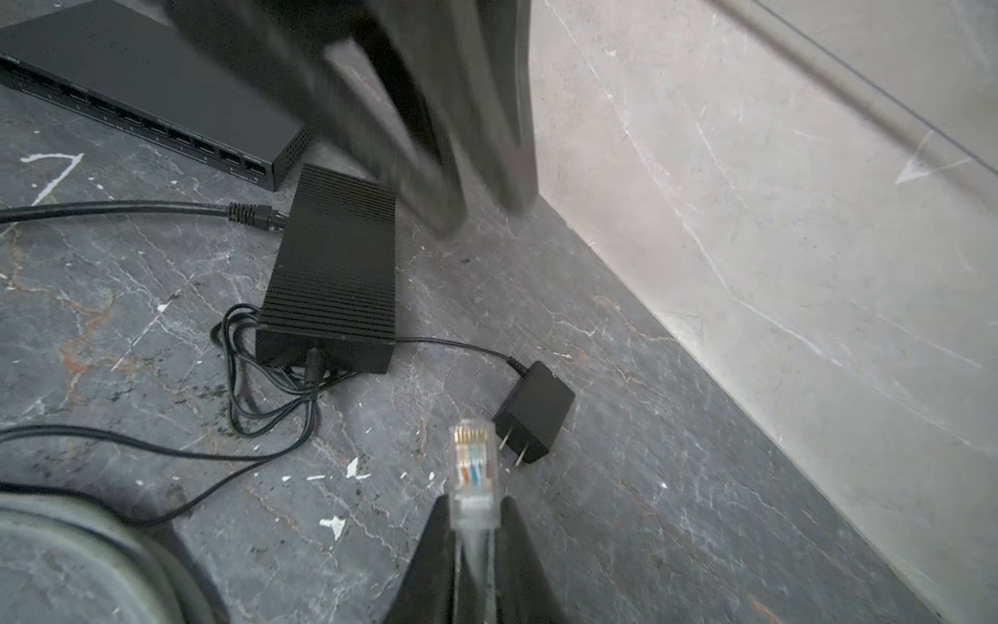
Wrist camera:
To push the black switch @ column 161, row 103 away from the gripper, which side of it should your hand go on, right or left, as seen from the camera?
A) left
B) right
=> B
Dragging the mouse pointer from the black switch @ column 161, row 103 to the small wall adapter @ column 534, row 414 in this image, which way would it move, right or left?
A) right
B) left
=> A
